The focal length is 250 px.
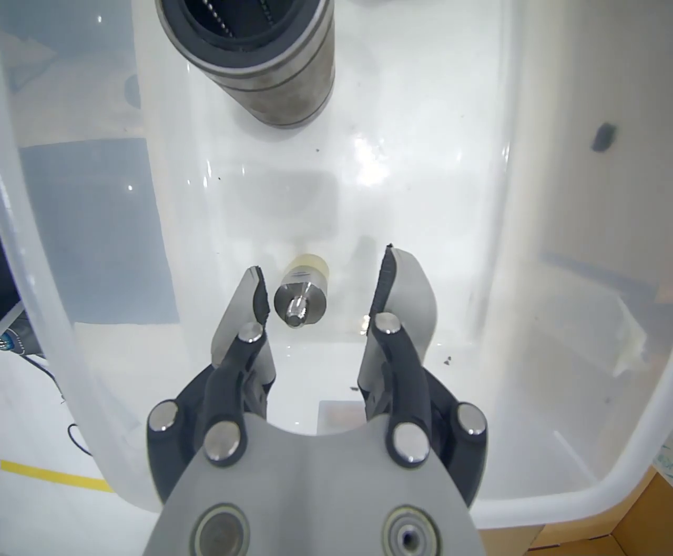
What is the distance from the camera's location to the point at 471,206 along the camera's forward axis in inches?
5.62

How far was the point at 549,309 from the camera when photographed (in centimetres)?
15.8

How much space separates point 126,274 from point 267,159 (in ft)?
0.415

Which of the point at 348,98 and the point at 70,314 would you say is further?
the point at 70,314

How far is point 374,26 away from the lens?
11.9 centimetres

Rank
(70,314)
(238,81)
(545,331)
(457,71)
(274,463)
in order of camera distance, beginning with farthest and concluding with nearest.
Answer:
(70,314) → (545,331) → (457,71) → (238,81) → (274,463)

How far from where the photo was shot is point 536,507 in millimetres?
216

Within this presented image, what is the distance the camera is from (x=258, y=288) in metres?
0.110

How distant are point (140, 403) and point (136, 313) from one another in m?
0.092

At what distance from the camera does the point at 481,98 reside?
4.93 inches

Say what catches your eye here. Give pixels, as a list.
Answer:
- clear bin (446, 131)

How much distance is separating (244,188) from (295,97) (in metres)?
0.064

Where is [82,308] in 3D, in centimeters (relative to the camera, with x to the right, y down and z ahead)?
(-18.4, 3.2, 18.2)

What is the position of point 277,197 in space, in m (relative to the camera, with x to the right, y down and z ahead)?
(-0.029, -0.040, 0.148)

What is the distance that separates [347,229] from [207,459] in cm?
12.4

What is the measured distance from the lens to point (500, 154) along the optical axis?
5.23 inches

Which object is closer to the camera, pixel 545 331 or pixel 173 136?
pixel 173 136

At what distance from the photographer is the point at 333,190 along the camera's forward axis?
5.71 inches
